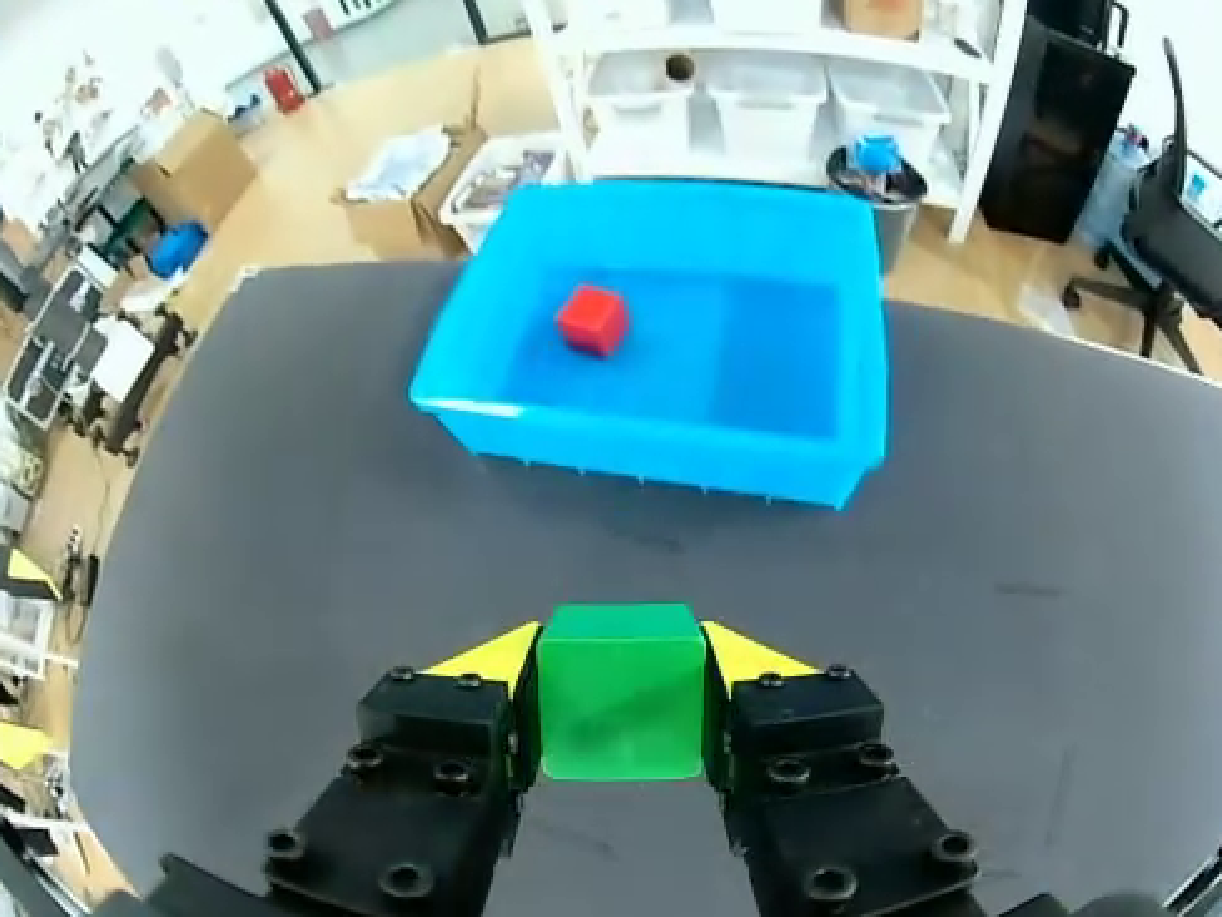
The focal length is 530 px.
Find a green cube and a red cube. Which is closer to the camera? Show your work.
Green cube: at (619, 667), depth ~ 9.6 cm
Red cube: at (592, 319), depth ~ 30.1 cm
Comparison: 9.6 < 30.1
Closer to the camera: green cube
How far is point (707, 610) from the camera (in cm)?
24.6
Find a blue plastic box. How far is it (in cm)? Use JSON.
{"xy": [742, 382], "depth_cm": 29.9}
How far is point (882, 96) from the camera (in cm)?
105.7
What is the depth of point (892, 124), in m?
1.027
